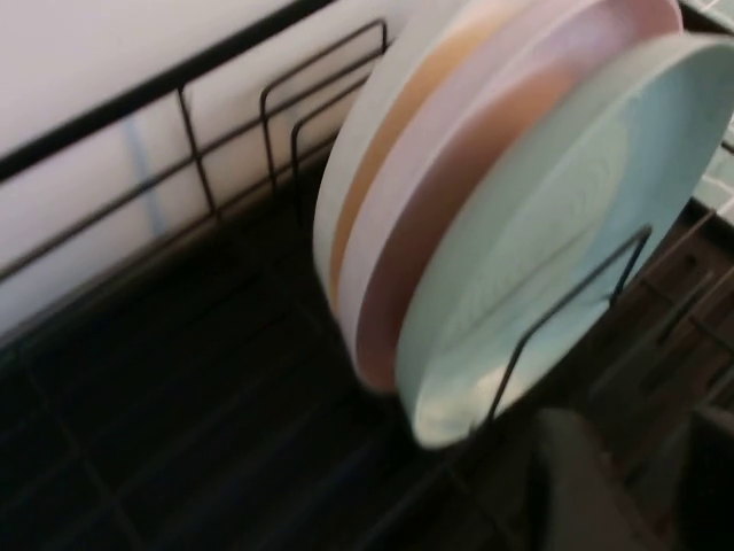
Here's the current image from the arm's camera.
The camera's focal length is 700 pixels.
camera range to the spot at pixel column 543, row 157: 20.7 cm
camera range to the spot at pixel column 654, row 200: 31.6 cm
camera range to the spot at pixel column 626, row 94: 20.7 cm
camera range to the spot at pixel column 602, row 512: 8.0 cm
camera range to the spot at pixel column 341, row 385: 37.3 cm
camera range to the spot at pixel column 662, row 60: 21.5 cm
